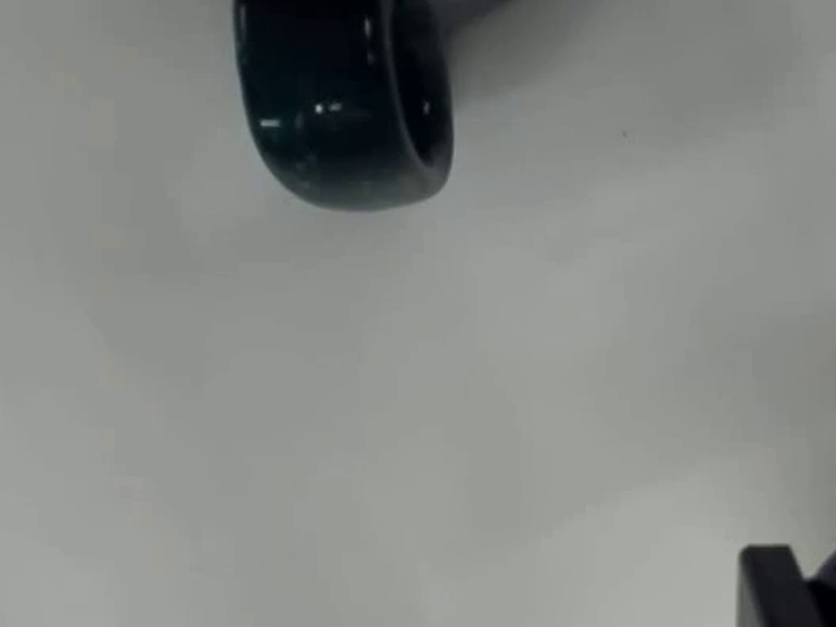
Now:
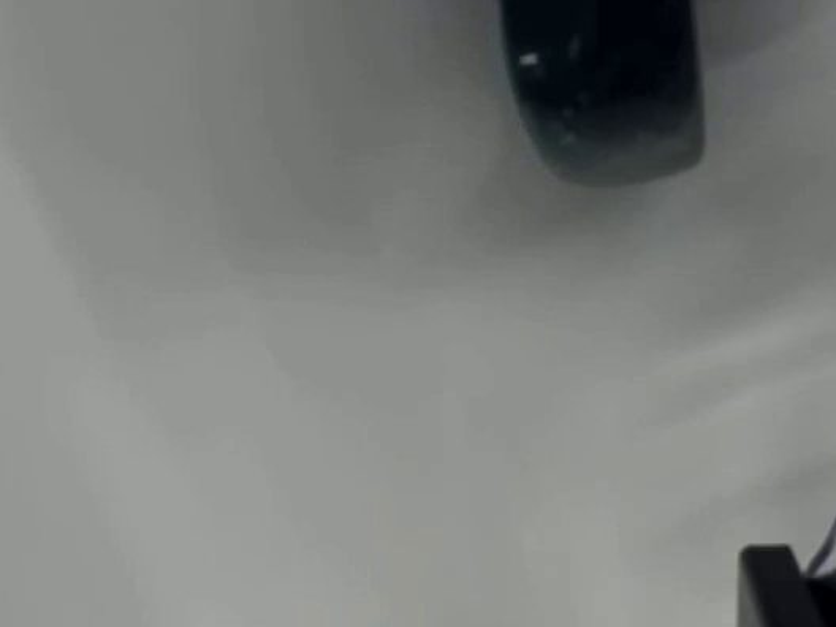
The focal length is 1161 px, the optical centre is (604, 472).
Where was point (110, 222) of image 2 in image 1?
out of view
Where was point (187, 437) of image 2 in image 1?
[28, 403]
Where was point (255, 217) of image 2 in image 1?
[82, 215]
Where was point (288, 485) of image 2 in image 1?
[119, 444]
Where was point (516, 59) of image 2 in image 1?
[257, 123]
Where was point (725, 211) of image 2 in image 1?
[484, 217]
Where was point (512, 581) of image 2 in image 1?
[315, 525]
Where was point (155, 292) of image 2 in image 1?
out of view
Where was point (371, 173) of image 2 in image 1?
[182, 179]
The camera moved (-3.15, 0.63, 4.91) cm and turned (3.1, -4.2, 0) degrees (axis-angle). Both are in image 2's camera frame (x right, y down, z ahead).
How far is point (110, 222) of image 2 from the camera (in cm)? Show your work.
In image 1: out of view, so can't triangulate
Depth: about 23.7 cm
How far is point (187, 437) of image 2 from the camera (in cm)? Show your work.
In image 1: (28, 403)
Lens distortion: small
Corrected for the turn = (28, 403) rotated by (-3.1, 4.2, 0) degrees = (131, 467)
Disparity in x = 131 - 187 = -56 px
Pixels from centre = 131 - 604 = -473 px
Depth = (focal length * move right - pixels from centre * move ahead) / disparity = (1161 * (-3.15) - (-473) * 4.91) / (-56) = (-3657.15 - (-2322.43)) / (-56) = -1334.72 / (-56) = 23.8 cm
